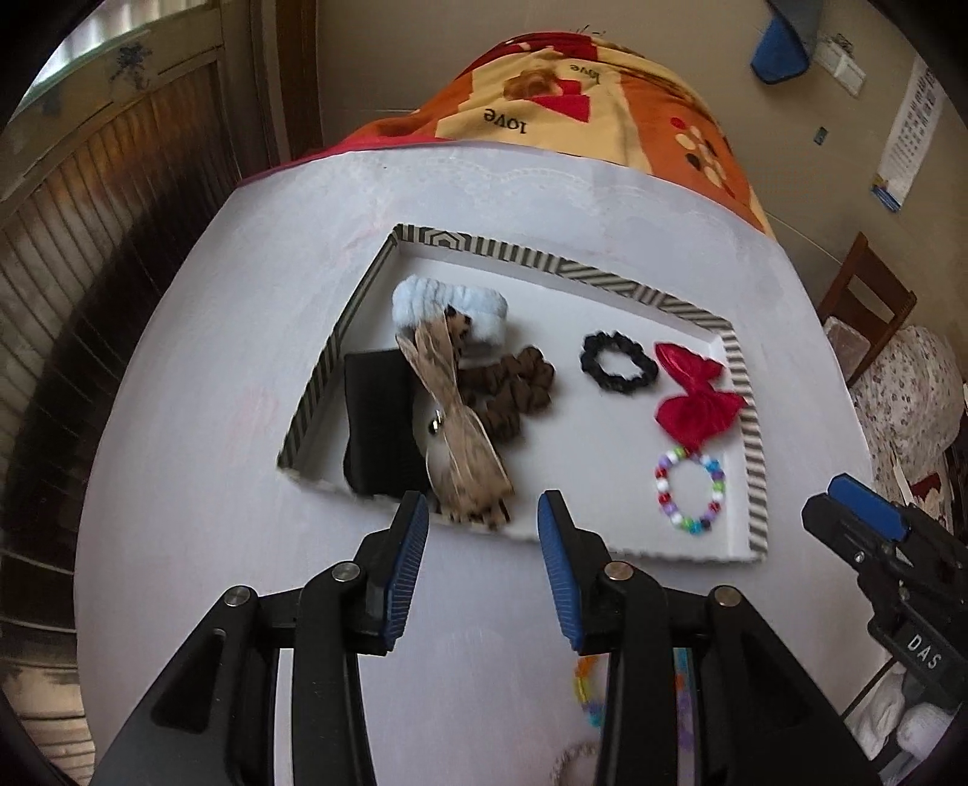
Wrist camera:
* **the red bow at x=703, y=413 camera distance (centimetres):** 26
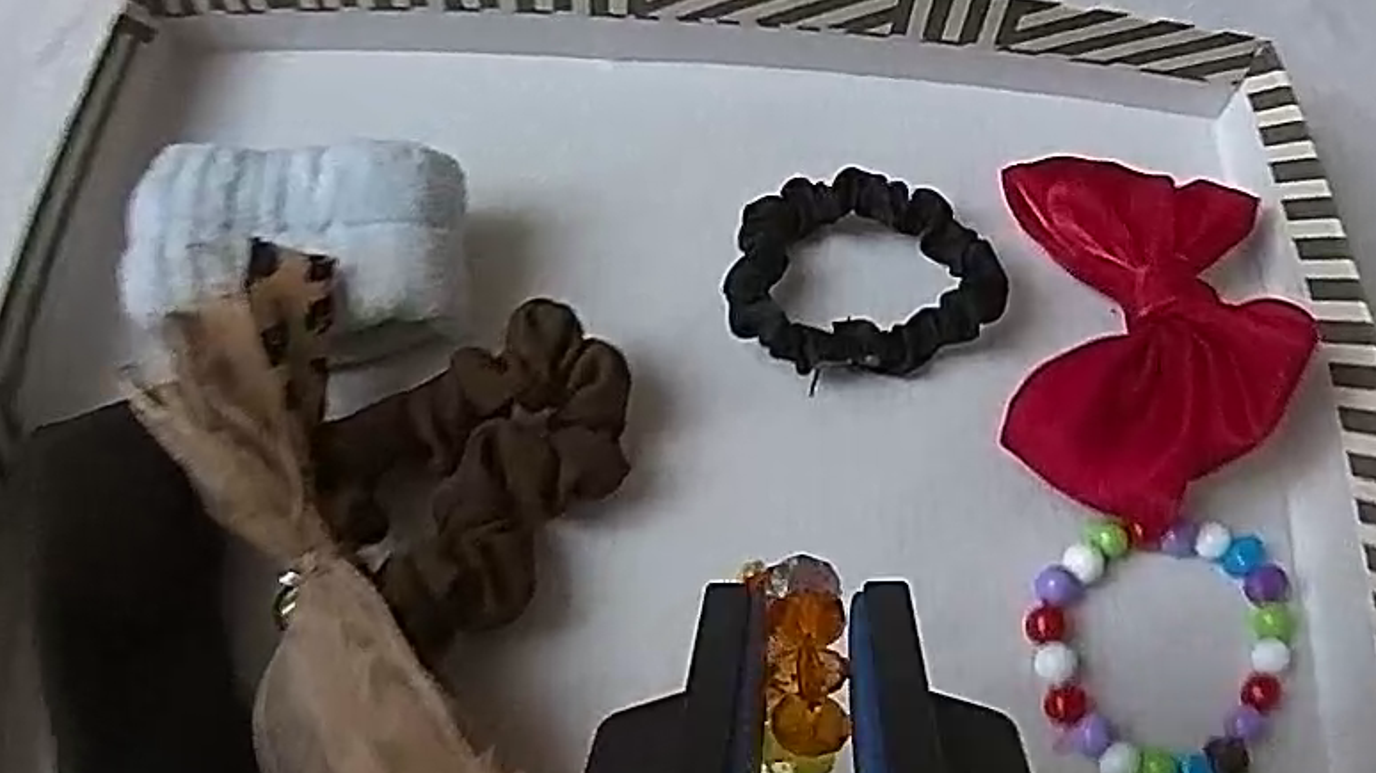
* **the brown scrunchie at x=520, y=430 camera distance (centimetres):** 22
